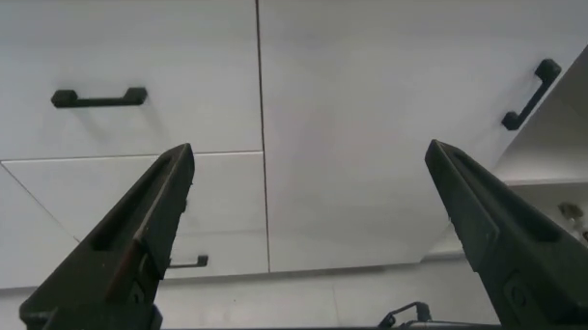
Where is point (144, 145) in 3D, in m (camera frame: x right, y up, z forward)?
(-0.204, 0.027, 0.423)

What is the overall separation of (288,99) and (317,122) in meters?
0.055

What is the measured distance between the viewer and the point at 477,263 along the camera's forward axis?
0.306 ft

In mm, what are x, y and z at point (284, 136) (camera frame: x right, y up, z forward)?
(-14, 39, 433)

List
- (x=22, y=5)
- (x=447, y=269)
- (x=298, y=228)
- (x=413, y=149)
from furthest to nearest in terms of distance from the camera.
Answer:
(x=447, y=269)
(x=298, y=228)
(x=413, y=149)
(x=22, y=5)

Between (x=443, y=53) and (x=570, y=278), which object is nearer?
(x=570, y=278)

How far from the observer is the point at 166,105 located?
377mm

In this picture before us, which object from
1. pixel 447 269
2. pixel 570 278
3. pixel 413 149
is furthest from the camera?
pixel 447 269

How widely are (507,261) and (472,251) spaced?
0.052 ft

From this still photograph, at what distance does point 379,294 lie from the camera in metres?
0.855

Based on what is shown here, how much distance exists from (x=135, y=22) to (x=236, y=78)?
0.112 meters

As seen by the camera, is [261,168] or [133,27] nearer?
[133,27]

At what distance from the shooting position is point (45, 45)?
310 millimetres

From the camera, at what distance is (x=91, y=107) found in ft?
1.221

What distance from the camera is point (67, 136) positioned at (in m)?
0.401

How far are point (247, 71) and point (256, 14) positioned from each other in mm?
64

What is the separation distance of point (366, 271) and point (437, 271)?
0.681 ft

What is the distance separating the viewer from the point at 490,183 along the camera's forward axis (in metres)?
0.098

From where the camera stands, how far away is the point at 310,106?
1.305 ft

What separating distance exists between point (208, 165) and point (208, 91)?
0.133 m

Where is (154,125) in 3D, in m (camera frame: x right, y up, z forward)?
(-0.179, 0.050, 0.399)

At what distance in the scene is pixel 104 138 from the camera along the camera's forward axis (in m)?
0.409

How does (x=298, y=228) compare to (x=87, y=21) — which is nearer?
(x=87, y=21)
